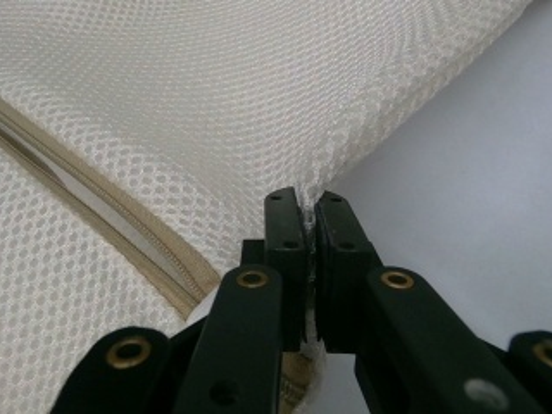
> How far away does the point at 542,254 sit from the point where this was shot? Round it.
Looking through the camera, the point at 542,254 is about 0.13 meters away.
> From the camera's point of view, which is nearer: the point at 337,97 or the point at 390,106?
Of the point at 337,97 and the point at 390,106, nearest the camera position is the point at 390,106.
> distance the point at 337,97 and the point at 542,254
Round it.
The distance from the point at 337,97 to the point at 542,254 is 0.09 meters.
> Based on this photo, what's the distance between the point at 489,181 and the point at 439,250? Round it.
Taking depth into account, the point at 489,181 and the point at 439,250 are 0.04 meters apart.
